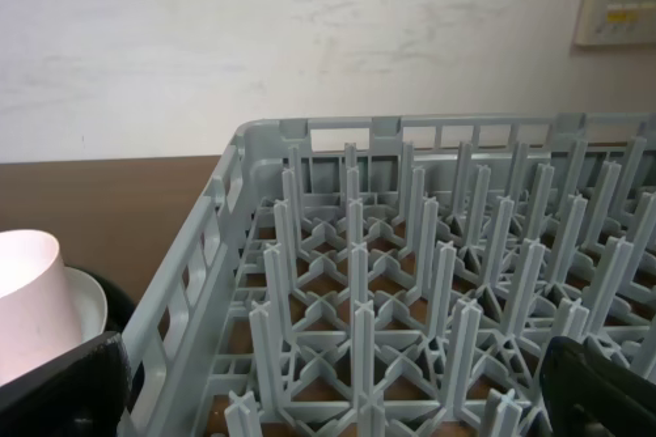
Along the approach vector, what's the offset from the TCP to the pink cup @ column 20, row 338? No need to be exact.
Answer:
Approximately 0.12 m.
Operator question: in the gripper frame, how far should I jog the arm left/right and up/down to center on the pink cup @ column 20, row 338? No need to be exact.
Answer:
Left: 0.18 m, down: 0.11 m.
